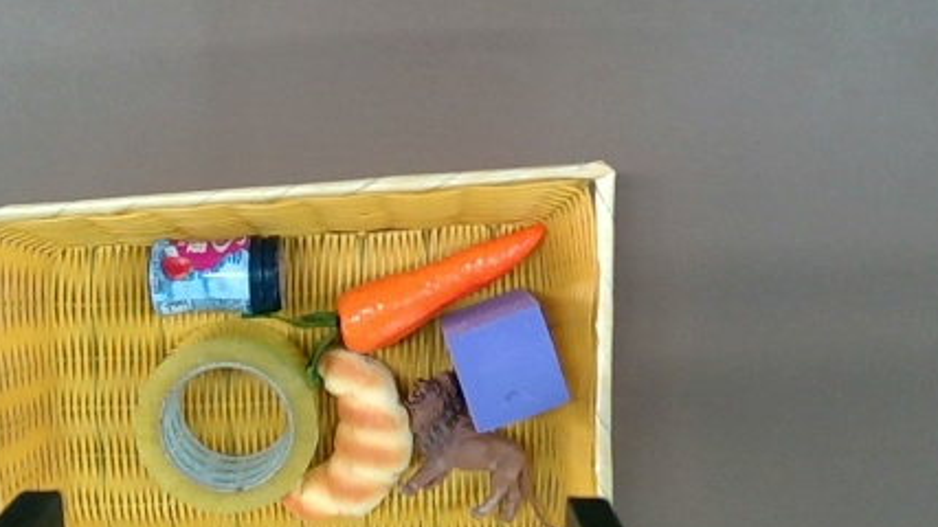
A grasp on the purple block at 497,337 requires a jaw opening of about 5.8 centimetres.
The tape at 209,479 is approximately 11.2 centimetres in width.
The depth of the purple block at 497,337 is 50.3 centimetres.
